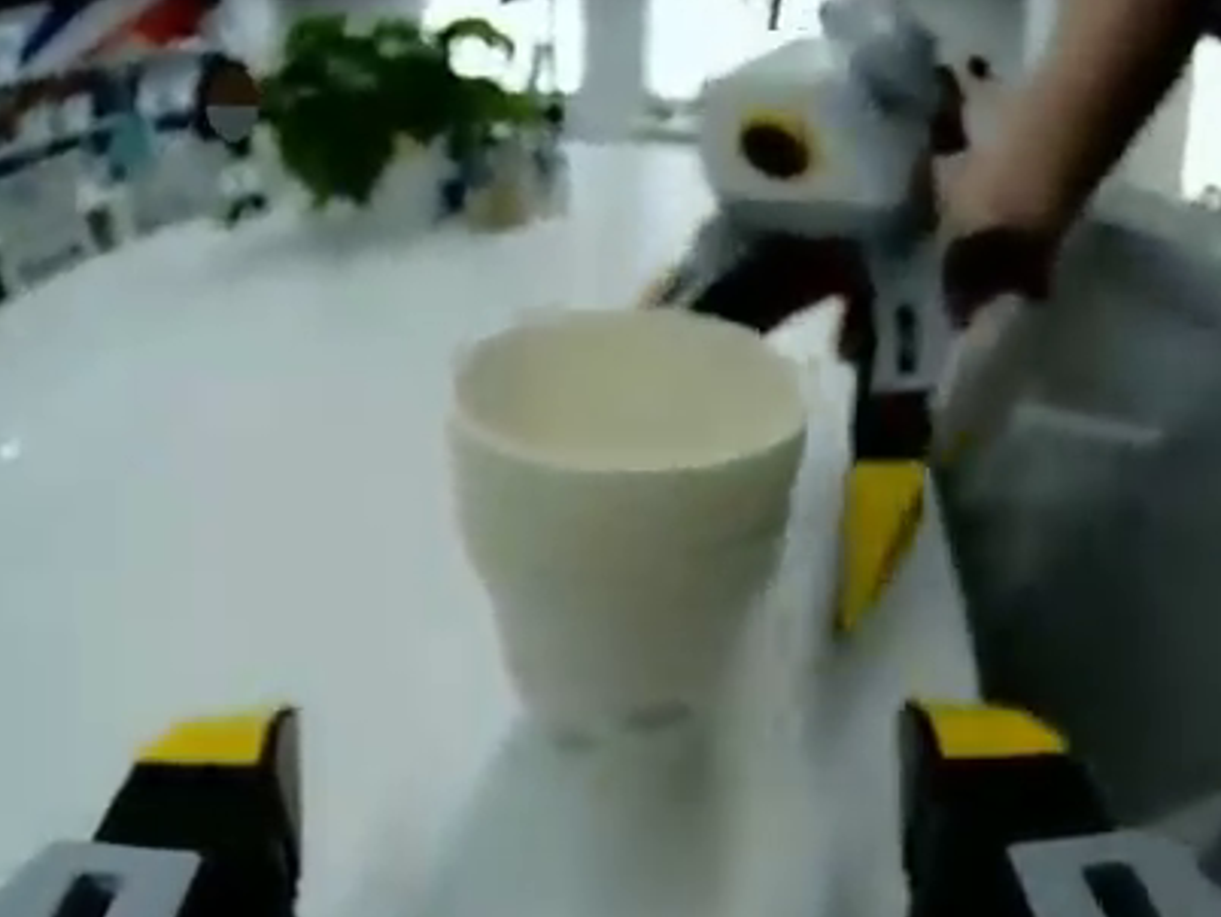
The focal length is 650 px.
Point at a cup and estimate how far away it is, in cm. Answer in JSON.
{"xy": [633, 593], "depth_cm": 11.4}
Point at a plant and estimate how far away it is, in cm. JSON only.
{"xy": [350, 92], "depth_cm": 59.8}
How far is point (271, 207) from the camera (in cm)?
104.9
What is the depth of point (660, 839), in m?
0.152
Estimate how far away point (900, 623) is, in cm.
21.8
